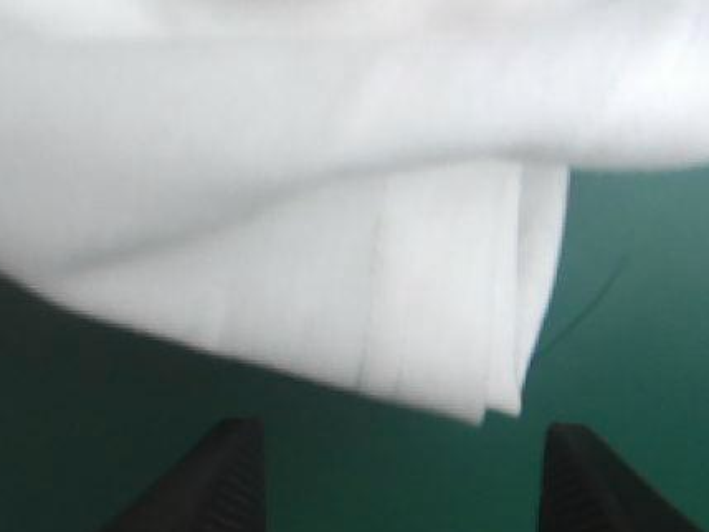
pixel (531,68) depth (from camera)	133 mm
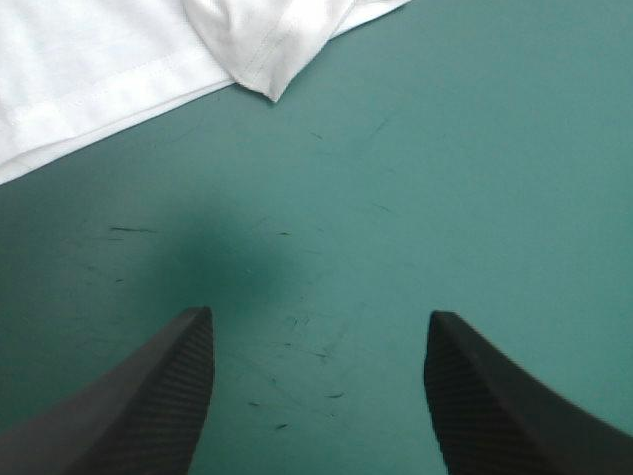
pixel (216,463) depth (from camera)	260 mm
